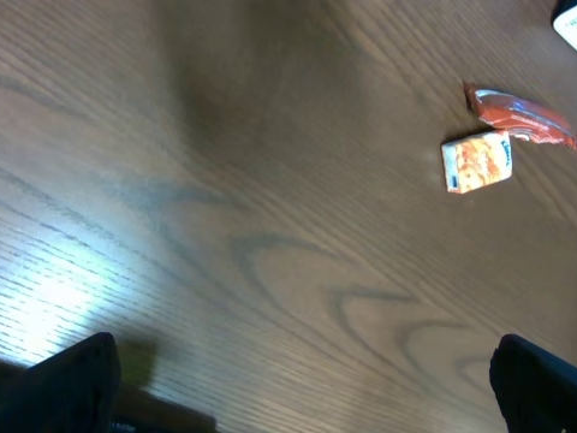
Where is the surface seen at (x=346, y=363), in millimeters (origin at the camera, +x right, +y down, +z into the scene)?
(61, 155, 407)

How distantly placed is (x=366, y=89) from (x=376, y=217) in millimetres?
127

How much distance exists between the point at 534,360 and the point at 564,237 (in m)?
0.53

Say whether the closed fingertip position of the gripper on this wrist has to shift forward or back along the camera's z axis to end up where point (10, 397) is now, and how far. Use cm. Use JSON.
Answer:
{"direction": "back", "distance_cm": 3.0}

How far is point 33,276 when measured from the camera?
0.30 metres

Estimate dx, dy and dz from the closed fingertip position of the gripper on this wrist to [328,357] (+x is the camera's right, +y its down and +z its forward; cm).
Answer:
(3.9, 11.1, 30.3)

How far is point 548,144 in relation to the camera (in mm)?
470

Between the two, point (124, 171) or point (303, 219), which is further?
point (303, 219)

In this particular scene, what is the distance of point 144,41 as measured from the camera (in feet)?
1.02

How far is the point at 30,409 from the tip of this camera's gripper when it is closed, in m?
0.05

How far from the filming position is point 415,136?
403 mm

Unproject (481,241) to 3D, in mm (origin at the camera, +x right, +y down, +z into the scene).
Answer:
(227, 29, 449)

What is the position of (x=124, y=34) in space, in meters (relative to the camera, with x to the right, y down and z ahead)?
(-0.127, -0.141, 0.306)

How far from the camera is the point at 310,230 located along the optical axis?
1.233ft

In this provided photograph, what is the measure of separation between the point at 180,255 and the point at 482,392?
1.350ft

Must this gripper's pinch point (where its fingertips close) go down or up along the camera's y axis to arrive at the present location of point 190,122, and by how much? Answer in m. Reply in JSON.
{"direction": "up", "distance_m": 0.113}

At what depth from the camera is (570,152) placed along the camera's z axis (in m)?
0.48

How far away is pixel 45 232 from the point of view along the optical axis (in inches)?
11.93

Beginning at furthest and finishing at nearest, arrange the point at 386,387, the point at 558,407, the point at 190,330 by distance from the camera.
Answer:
the point at 386,387 > the point at 190,330 > the point at 558,407

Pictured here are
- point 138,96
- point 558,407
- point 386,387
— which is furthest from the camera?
point 386,387

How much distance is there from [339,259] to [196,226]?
0.471 feet

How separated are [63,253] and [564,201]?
56.6 centimetres

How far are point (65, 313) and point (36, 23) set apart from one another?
0.715ft

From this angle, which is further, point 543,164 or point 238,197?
point 543,164

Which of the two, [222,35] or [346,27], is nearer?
[222,35]

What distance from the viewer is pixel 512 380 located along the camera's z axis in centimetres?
8.4

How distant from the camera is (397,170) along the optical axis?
1.313ft
